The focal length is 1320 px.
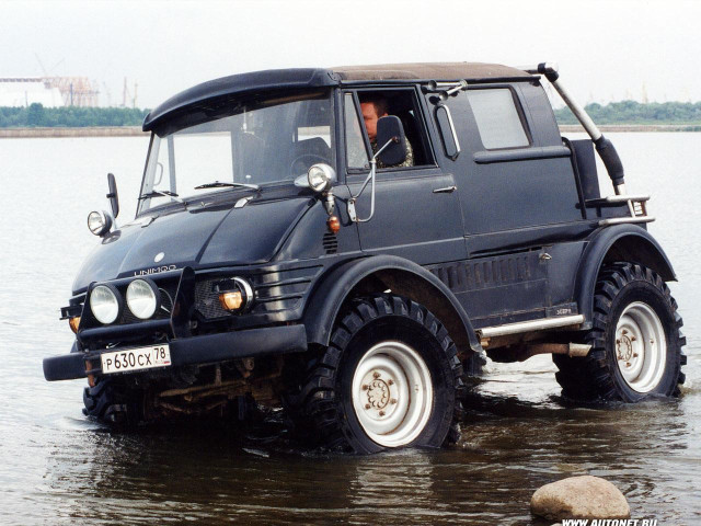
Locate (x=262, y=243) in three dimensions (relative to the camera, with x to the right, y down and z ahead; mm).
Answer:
(-515, -112, 7738)

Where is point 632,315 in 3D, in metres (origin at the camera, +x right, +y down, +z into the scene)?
(2.22, 0.41, 10.41)

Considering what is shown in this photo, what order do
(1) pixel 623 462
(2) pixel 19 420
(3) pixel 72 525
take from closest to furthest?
(3) pixel 72 525 → (1) pixel 623 462 → (2) pixel 19 420

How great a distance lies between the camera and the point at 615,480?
7492mm

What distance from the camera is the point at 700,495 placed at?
23.4ft

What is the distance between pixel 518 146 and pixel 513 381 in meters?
3.62

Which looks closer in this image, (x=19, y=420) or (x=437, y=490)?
(x=437, y=490)

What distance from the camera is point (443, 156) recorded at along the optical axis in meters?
8.88

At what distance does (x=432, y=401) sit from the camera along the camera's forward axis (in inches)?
325

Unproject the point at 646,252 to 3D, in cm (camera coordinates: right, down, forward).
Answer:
(239, -8, 1067)

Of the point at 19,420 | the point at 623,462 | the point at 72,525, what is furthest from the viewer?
the point at 19,420

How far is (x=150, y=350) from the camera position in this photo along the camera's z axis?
768 centimetres

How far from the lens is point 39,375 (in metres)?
13.8

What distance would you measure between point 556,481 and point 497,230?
2610mm

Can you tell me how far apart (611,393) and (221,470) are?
351cm

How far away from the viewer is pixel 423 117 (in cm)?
888

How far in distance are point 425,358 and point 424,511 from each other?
160 cm

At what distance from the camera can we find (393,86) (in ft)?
28.8

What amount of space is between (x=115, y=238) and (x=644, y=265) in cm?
433

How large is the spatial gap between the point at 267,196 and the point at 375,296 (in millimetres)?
924

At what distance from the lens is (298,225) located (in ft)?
25.7

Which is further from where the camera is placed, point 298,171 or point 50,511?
point 298,171

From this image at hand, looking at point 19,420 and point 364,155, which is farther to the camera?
point 19,420
